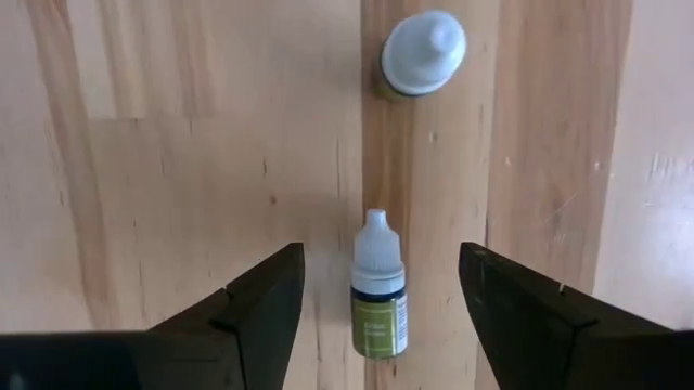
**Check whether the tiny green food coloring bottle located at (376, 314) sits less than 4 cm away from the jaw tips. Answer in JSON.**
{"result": true}

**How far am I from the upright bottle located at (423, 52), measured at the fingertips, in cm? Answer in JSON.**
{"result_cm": 6.0}

